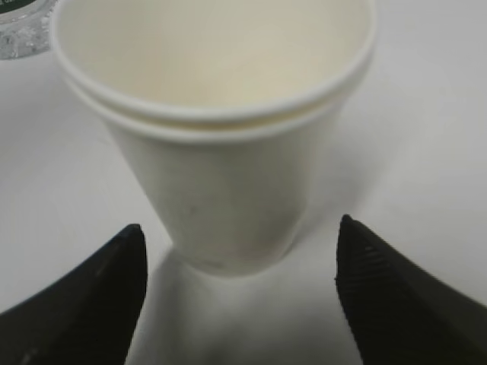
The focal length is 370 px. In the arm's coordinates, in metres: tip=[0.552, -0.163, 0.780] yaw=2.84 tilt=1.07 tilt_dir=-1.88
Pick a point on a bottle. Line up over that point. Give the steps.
Bottle: at (24, 18)
Where the gripper would land: (239, 281)
Offset right in the picture ≈ -0.146 m
Offset up in the picture ≈ 0.188 m
Picture right, in the arm's axes = (cos(yaw), sin(yaw)) = (cos(2.84), sin(2.84)) = (-0.955, 0.297)
Picture up, in the arm's axes = (-sin(yaw), cos(yaw)) = (-0.297, -0.955)
Move = offset right × picture right + offset up × picture up = -0.146 × (-0.955, 0.297) + 0.188 × (-0.297, -0.955) = (0.084, -0.223) m
Target = tip + move = (0.552, -0.163) + (0.084, -0.223) = (0.636, -0.386) m
Distance to move = √(0.084² + (-0.223)²) = 0.238 m
Lined up before the move (within 0.02 m)? 0.238 ≥ 0.02, so no
